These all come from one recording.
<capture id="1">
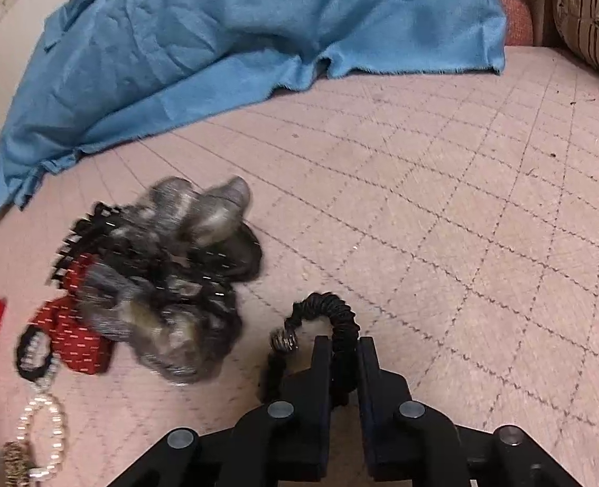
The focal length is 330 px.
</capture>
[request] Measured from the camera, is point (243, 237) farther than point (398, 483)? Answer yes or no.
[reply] Yes
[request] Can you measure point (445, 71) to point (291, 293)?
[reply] The segment joining point (445, 71) and point (291, 293) has a length of 301mm.
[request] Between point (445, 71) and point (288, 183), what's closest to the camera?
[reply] In this photo, of point (445, 71) and point (288, 183), the one closer to the camera is point (288, 183).
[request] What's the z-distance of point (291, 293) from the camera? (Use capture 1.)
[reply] Point (291, 293) lies at roughly 174mm from the camera.
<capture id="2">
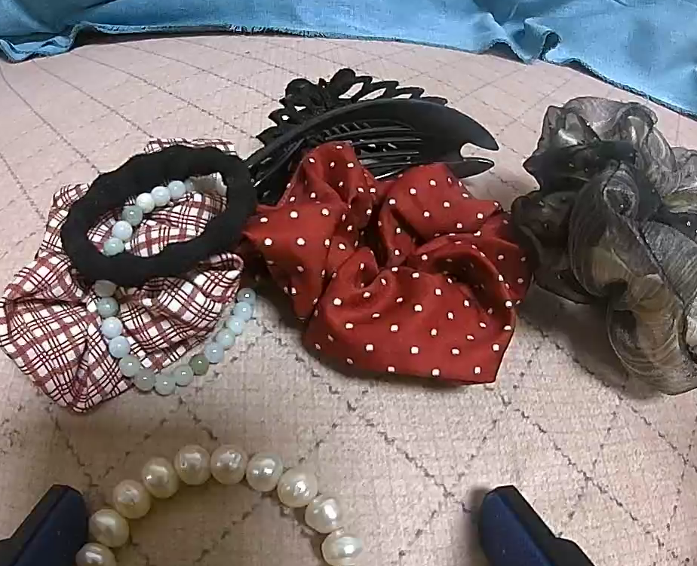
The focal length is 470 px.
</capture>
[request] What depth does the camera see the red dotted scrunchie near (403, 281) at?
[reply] The estimated depth of the red dotted scrunchie near (403, 281) from the camera is 124mm.
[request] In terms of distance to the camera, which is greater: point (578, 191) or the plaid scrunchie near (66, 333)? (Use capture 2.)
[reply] As for point (578, 191) and the plaid scrunchie near (66, 333), the farther away is point (578, 191).
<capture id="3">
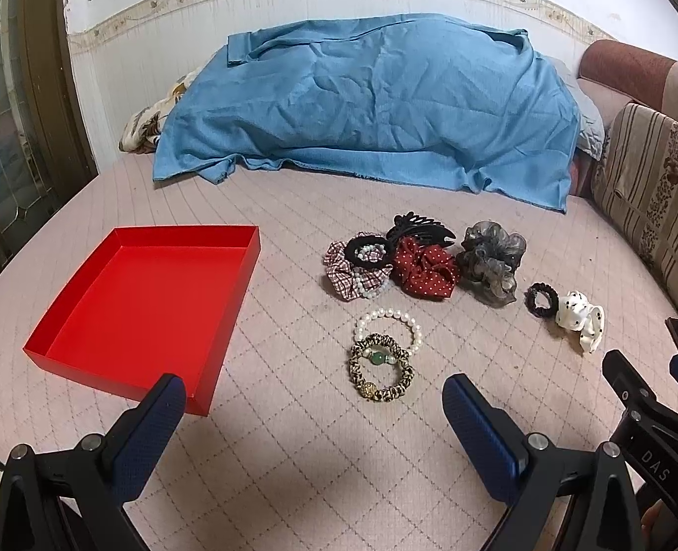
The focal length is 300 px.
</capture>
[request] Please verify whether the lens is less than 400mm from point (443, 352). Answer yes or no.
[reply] Yes
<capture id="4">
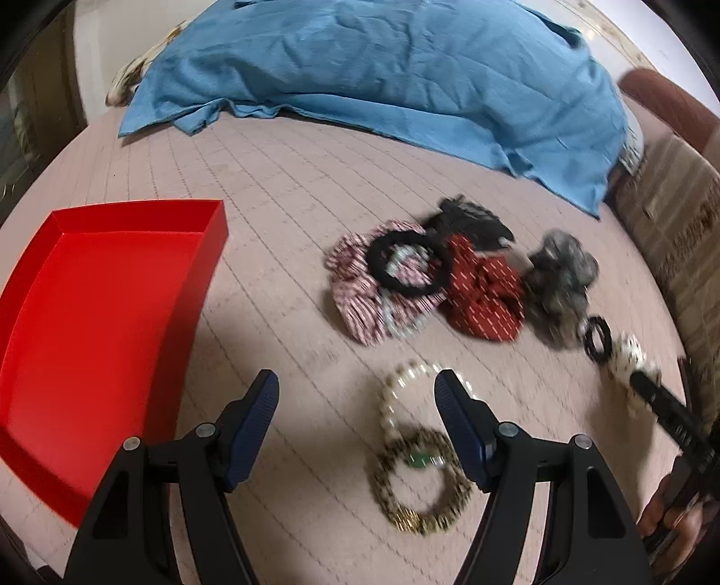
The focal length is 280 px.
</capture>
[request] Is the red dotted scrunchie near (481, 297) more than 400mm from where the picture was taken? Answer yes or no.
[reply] No
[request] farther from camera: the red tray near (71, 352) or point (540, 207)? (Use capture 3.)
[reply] Between the red tray near (71, 352) and point (540, 207), the object deeper in the scene is point (540, 207).
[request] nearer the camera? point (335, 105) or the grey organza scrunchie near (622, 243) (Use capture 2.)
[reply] Comparing point (335, 105) and the grey organza scrunchie near (622, 243), the smaller distance from the camera belongs to the grey organza scrunchie near (622, 243).
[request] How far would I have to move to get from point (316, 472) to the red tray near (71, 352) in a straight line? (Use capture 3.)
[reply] Measured point to point, point (316, 472) and the red tray near (71, 352) are 290mm apart.
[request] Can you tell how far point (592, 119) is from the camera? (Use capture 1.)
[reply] The camera is separated from point (592, 119) by 197mm.
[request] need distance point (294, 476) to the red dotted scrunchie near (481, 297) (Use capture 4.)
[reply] Measured in 3D, the distance from point (294, 476) to the red dotted scrunchie near (481, 297) is 171mm.
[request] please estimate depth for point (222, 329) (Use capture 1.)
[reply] Point (222, 329) lies at roughly 155mm from the camera.
